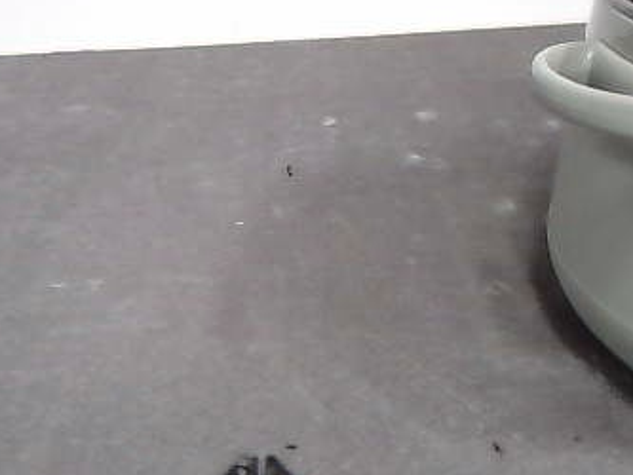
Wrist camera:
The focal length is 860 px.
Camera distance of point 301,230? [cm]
45.9cm.
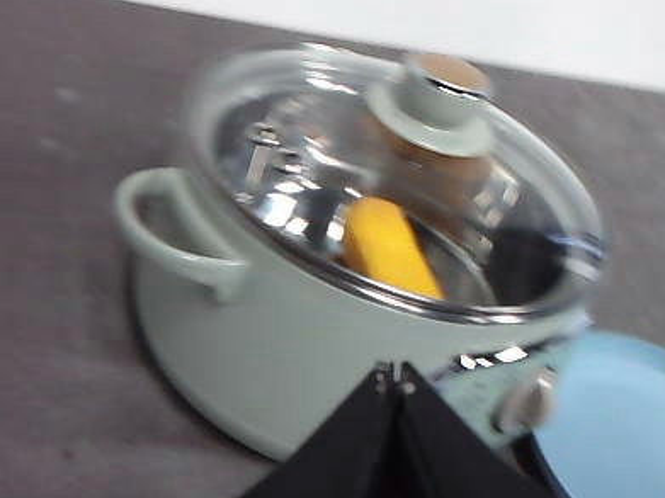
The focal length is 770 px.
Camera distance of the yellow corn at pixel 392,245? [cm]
45.5cm.
